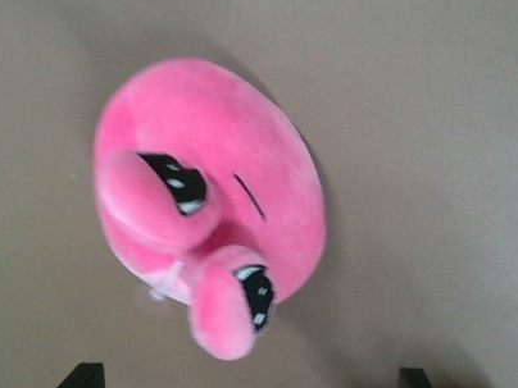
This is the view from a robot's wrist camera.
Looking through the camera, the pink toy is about 26 centimetres away.
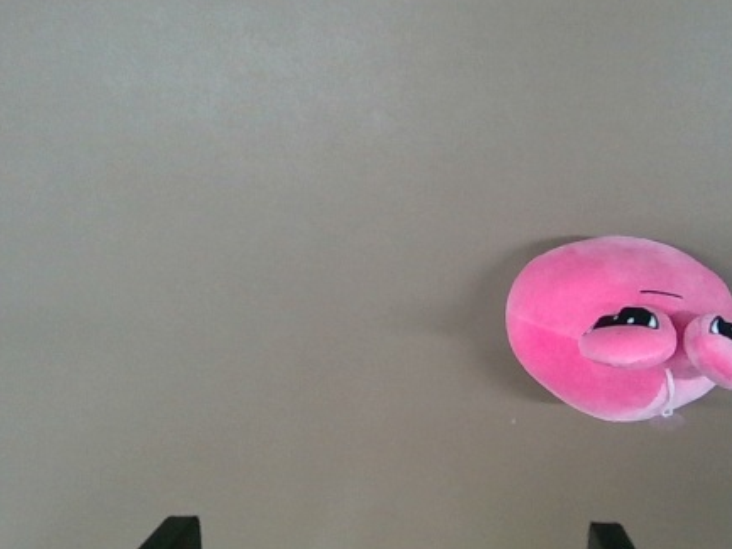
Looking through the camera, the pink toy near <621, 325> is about 45 centimetres away.
